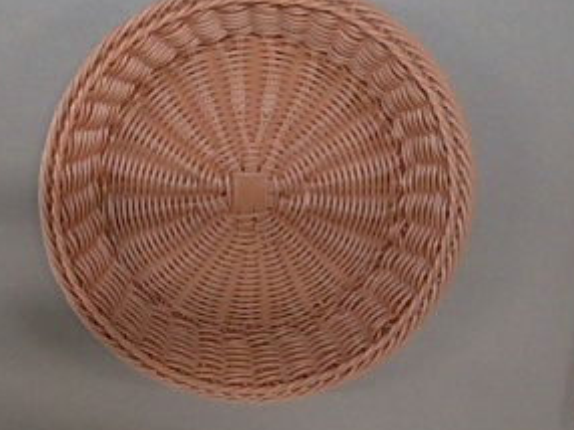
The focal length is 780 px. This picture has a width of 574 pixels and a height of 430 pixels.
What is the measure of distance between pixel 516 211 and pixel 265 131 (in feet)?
0.665

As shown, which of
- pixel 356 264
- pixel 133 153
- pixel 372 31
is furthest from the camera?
pixel 356 264

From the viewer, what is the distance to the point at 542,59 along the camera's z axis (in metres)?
0.591

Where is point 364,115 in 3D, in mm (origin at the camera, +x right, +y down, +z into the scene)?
(53, -70, 569)

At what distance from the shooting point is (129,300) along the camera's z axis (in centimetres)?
56.4

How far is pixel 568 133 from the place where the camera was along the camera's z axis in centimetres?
60.5

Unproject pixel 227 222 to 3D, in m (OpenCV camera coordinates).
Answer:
(-0.044, 0.006, 0.574)

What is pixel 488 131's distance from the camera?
1.960ft

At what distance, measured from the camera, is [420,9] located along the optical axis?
57.3cm

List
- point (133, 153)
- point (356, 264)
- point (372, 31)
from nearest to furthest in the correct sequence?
point (372, 31) < point (133, 153) < point (356, 264)

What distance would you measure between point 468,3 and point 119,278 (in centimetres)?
31.7

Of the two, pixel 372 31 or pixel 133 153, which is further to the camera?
pixel 133 153

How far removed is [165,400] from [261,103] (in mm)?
247

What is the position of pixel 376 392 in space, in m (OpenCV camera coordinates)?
(0.071, 0.143, 0.633)

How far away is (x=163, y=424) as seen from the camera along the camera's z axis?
61.8 cm

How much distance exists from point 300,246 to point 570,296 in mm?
219

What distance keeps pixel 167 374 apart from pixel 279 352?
0.087 metres

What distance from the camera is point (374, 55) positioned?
1.754 ft

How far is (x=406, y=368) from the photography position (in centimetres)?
63.1

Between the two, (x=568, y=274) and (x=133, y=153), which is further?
(x=568, y=274)

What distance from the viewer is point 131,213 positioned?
56.5 centimetres

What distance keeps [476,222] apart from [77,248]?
299 millimetres

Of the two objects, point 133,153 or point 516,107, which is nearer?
point 133,153
